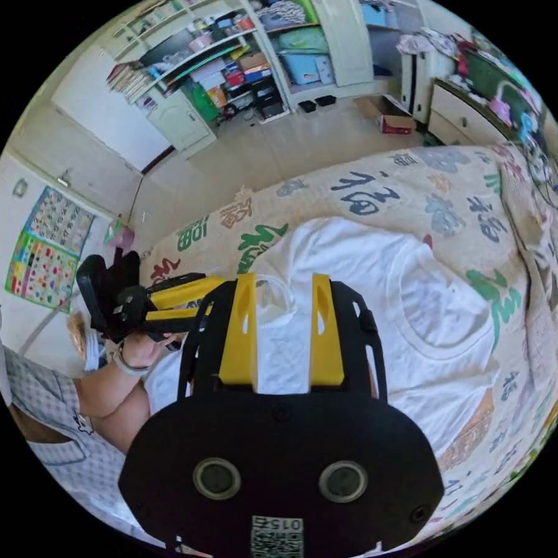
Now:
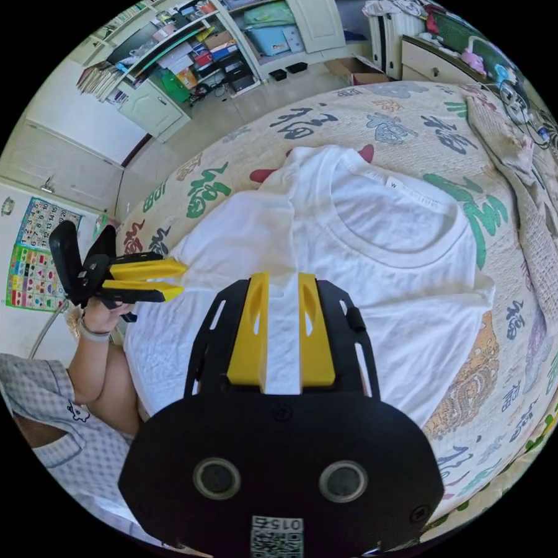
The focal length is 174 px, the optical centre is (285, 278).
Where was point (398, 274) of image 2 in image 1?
[435, 364]
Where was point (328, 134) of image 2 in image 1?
[391, 215]
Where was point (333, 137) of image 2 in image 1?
[396, 222]
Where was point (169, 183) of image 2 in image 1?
[211, 224]
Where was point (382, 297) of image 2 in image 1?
[421, 381]
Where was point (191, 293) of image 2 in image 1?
hidden
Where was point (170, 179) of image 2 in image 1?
[211, 219]
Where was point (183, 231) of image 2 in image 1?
hidden
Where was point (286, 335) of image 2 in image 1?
hidden
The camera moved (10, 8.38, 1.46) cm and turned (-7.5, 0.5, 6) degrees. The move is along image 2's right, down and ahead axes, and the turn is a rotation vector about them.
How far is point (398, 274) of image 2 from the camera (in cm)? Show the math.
Same point in image 1: (435, 364)
Lens distortion: too large to triangulate
Estimated depth ≈ 18.4 cm
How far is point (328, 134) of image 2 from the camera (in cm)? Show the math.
Same point in image 1: (391, 215)
Lens distortion: too large to triangulate
Estimated depth ≈ 23.5 cm
